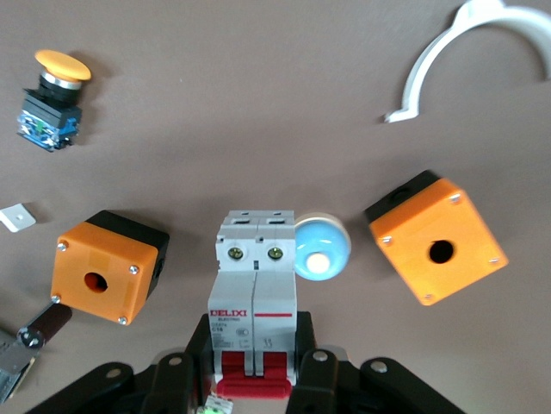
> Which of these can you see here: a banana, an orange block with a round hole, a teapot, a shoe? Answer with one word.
Block
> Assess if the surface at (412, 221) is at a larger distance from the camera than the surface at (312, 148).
No
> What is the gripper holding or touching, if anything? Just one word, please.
Breaker
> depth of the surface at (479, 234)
About 25.2 cm
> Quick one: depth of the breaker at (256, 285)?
About 14.4 cm
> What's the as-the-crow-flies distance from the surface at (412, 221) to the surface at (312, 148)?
About 10.8 cm
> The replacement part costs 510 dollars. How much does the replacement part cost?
510 dollars
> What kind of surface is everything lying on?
The things are on a plain, grayish-brown flat surface.
